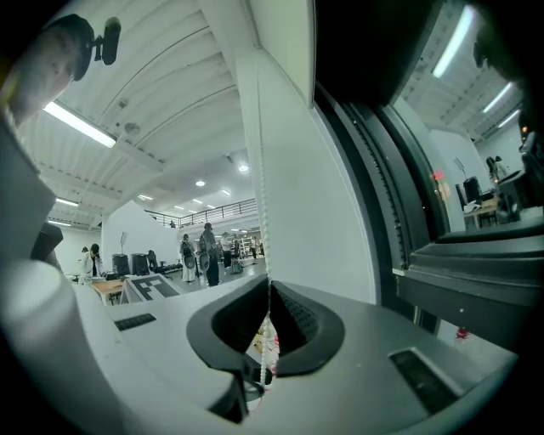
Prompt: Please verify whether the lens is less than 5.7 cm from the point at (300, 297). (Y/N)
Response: N

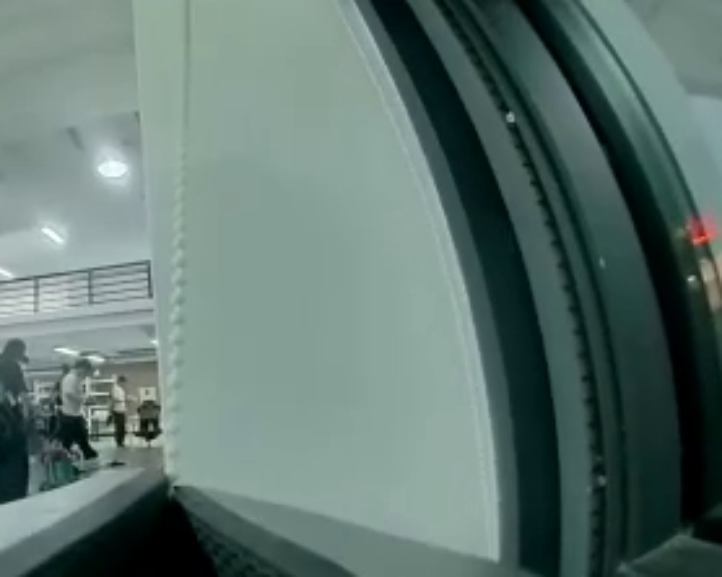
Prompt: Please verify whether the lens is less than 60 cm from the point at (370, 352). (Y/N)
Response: Y

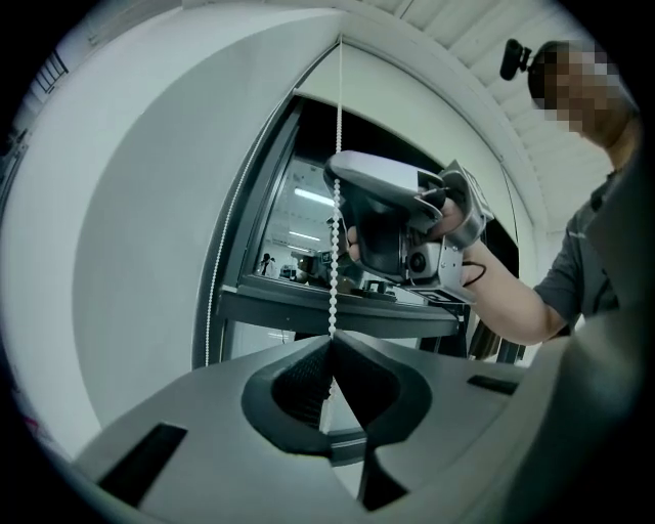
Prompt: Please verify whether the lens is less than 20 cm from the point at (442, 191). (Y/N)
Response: Y

